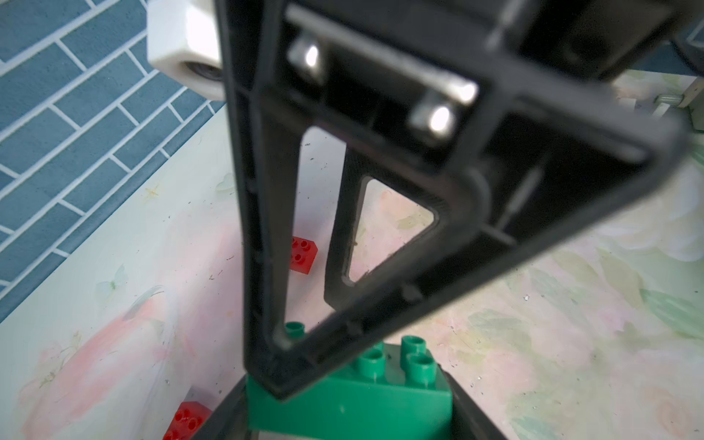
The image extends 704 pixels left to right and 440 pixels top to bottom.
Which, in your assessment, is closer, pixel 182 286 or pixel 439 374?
pixel 439 374

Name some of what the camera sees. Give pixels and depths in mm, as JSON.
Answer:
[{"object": "green brick", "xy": [354, 403], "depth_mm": 76}]

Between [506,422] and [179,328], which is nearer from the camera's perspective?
[506,422]

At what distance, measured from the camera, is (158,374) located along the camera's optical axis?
10.07 inches

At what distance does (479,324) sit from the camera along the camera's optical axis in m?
0.226

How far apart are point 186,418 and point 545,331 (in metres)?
0.322

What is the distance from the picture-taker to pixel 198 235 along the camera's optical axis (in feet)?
1.088

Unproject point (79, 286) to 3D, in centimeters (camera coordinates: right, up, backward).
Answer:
(-35.4, -6.2, -32.9)

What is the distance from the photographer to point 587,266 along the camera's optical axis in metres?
0.233

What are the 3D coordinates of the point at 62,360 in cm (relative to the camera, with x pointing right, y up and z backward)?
(-32.6, -13.4, -28.4)

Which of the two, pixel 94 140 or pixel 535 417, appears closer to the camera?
pixel 535 417

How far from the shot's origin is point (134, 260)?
1.090ft

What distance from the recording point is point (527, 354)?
0.210 m

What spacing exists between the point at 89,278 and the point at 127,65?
0.931 feet

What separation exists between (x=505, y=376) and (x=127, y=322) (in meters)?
0.400

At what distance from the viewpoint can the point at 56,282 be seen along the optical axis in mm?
338

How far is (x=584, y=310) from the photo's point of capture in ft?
0.713

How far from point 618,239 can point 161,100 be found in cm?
62.2
